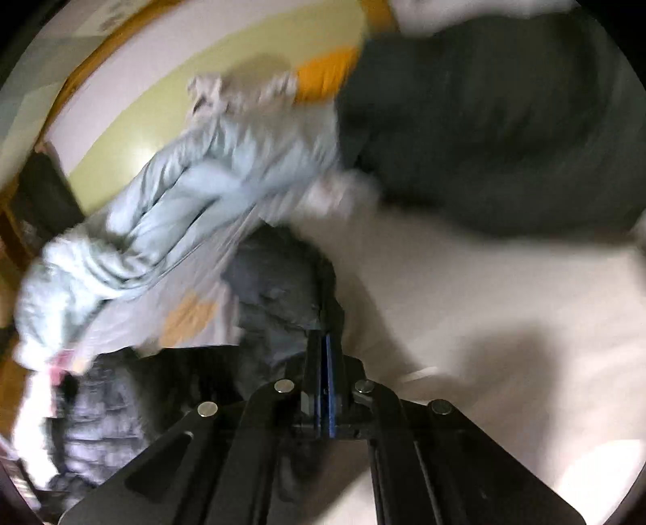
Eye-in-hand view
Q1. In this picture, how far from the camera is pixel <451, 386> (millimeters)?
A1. ~128 mm

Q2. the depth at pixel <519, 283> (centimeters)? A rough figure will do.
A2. ~15 cm

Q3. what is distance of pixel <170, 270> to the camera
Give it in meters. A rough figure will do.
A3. ~0.49 m

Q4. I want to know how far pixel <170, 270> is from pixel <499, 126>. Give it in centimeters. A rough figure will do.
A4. ~60 cm

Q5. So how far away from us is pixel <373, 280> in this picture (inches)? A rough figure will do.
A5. ~9 in

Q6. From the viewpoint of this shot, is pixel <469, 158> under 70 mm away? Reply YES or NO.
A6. NO

